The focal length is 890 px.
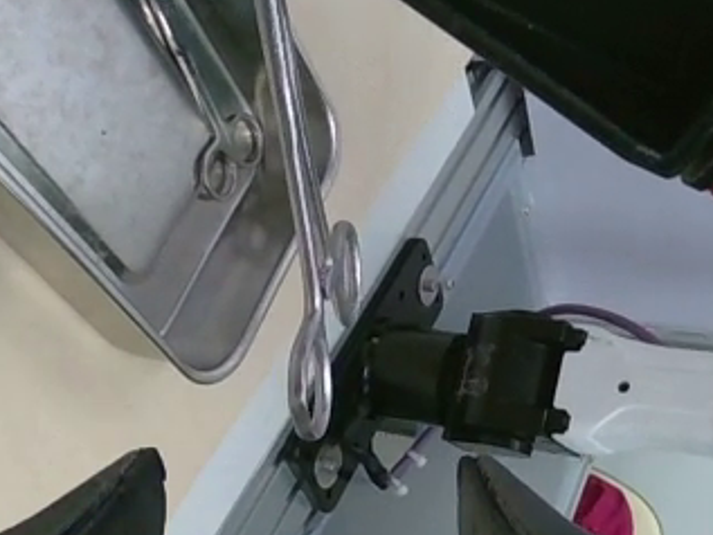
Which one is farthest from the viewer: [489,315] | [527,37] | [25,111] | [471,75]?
[471,75]

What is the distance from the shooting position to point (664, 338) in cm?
88.5

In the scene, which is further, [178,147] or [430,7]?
[178,147]

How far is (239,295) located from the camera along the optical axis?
421 millimetres

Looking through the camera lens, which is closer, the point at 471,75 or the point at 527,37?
the point at 527,37

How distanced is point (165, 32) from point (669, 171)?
32.1 centimetres

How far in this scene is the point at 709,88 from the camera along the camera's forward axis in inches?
4.70

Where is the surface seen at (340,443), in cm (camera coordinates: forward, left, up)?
(55.2, 1.0, -11.2)

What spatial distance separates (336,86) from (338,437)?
212mm

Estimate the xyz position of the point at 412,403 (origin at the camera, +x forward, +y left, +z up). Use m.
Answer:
(0.541, -0.035, -0.084)

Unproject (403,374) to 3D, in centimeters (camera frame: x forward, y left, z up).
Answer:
(54.4, -2.9, -6.6)

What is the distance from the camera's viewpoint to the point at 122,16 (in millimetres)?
382

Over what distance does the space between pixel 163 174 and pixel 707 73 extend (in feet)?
1.048

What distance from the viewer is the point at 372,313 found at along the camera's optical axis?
576 millimetres

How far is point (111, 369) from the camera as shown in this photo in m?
0.388

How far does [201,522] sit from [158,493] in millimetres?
330

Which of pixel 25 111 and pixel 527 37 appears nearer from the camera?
pixel 527 37

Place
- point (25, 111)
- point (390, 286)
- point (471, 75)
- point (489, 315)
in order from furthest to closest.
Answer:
1. point (471, 75)
2. point (390, 286)
3. point (489, 315)
4. point (25, 111)

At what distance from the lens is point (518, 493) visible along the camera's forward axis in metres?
0.119

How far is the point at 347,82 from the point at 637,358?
232mm

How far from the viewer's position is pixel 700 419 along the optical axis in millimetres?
441

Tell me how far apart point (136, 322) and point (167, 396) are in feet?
0.297

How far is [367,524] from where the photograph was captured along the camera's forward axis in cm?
61.1
